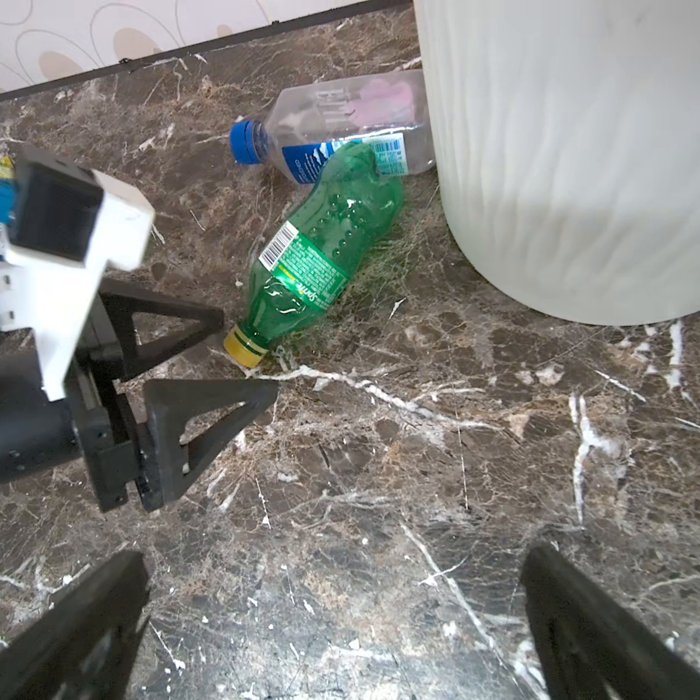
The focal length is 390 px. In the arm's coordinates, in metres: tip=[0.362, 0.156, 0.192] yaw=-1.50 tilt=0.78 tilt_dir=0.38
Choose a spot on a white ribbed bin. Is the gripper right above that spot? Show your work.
White ribbed bin: at (668, 144)
Going straight down, the gripper lands at: (410, 498)
Gap right in the image ≈ 0.091 m
Gap up in the image ≈ 0.097 m
Image right, in the arm's axes = (cos(yaw), sin(yaw)) = (cos(-1.50), sin(-1.50)) = (0.071, -0.997)
Image up, in the arm's axes = (-sin(yaw), cos(yaw)) = (0.997, 0.071)
Move = gap right * image right + gap up * image up = 0.091 * (0.071, -0.997) + 0.097 * (0.997, 0.071) = (0.103, -0.084) m
Goal = tip + move = (0.362, 0.156) + (0.103, -0.084) = (0.465, 0.072) m
Length of the move = sqrt(0.103^2 + (-0.084)^2) = 0.133 m
Lined up (within 0.02 m)? 0.133 >= 0.02, so no
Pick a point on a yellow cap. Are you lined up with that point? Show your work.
Yellow cap: at (248, 353)
Going straight down, the gripper lands at: (410, 498)
Gap right in the image ≈ -0.108 m
Gap up in the image ≈ 0.094 m
Image right, in the arm's axes = (cos(yaw), sin(yaw)) = (cos(-1.50), sin(-1.50)) = (0.071, -0.997)
Image up, in the arm's axes = (-sin(yaw), cos(yaw)) = (0.997, 0.071)
Move = gap right * image right + gap up * image up = -0.108 * (0.071, -0.997) + 0.094 * (0.997, 0.071) = (0.086, 0.114) m
Goal = tip + move = (0.362, 0.156) + (0.086, 0.114) = (0.448, 0.270) m
Length of the move = sqrt(0.086^2 + 0.114^2) = 0.143 m
Lined up (within 0.02 m)? 0.143 >= 0.02, so no
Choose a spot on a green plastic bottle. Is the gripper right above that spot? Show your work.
Green plastic bottle: at (306, 266)
Going straight down, the gripper lands at: (410, 498)
Gap right in the image ≈ -0.051 m
Gap up in the image ≈ 0.138 m
Image right, in the arm's axes = (cos(yaw), sin(yaw)) = (cos(-1.50), sin(-1.50)) = (0.071, -0.997)
Image up, in the arm's axes = (-sin(yaw), cos(yaw)) = (0.997, 0.071)
Move = gap right * image right + gap up * image up = -0.051 * (0.071, -0.997) + 0.138 * (0.997, 0.071) = (0.134, 0.061) m
Goal = tip + move = (0.362, 0.156) + (0.134, 0.061) = (0.496, 0.217) m
Length of the move = sqrt(0.134^2 + 0.061^2) = 0.147 m
Lined up (within 0.02 m)? 0.147 >= 0.02, so no
